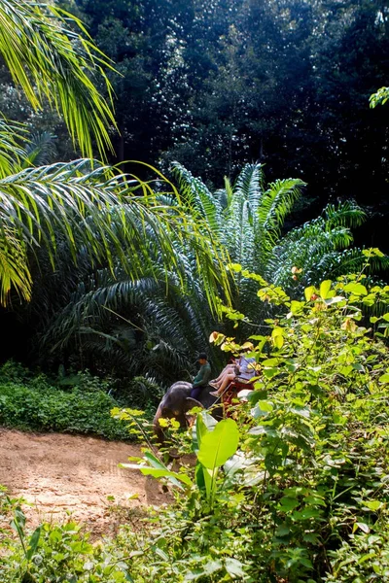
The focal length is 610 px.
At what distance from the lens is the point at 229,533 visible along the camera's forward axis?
2.14 m

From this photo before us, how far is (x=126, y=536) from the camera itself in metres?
3.14

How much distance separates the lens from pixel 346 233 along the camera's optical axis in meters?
11.1

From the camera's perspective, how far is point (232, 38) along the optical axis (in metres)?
21.0

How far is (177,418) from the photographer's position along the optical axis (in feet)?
25.0

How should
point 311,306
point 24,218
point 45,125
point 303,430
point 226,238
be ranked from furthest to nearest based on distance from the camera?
point 45,125, point 226,238, point 24,218, point 311,306, point 303,430

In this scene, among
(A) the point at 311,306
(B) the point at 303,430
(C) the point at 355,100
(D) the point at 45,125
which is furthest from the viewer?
(C) the point at 355,100

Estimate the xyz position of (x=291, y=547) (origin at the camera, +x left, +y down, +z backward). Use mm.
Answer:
(-362, 959, -2273)

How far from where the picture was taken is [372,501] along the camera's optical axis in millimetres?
2205

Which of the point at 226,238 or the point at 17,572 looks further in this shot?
the point at 226,238

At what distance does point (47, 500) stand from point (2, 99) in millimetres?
11732

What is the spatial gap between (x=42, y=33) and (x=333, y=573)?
143 inches

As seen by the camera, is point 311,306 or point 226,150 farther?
point 226,150

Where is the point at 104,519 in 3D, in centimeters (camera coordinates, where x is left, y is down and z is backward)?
(82, 209, -556)

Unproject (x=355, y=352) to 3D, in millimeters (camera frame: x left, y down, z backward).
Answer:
(-725, 274, -2736)

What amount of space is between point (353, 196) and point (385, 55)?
14.9 ft

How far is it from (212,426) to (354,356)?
790 mm

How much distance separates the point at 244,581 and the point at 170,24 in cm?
2172

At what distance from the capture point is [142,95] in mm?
19906

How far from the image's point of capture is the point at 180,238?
13.1 ft

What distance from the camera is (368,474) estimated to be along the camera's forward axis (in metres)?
2.51

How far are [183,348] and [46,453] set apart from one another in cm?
385

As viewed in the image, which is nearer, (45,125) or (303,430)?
(303,430)
